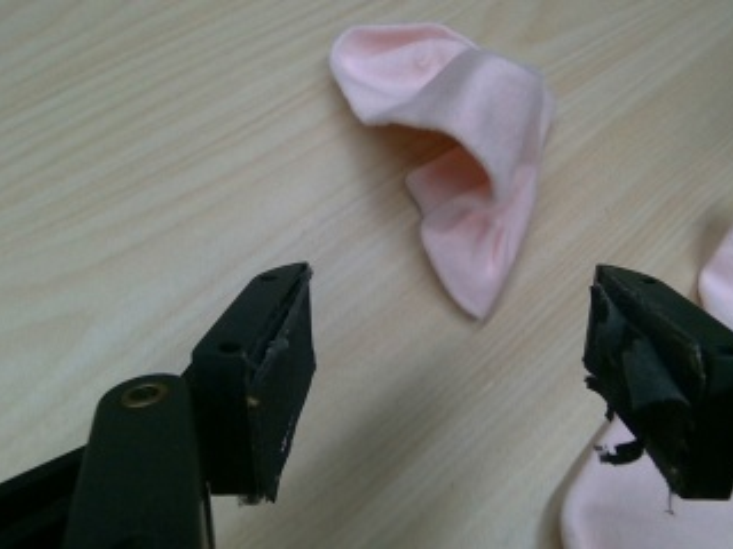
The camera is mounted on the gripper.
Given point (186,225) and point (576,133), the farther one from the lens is point (576,133).
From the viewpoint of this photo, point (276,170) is 17.9 cm away.
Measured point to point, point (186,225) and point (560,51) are 17.4 cm apart.
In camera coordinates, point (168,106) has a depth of 18.7 cm.
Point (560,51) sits 21.5 cm from the camera.
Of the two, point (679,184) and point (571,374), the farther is point (679,184).
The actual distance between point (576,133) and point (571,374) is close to 10.1 cm.
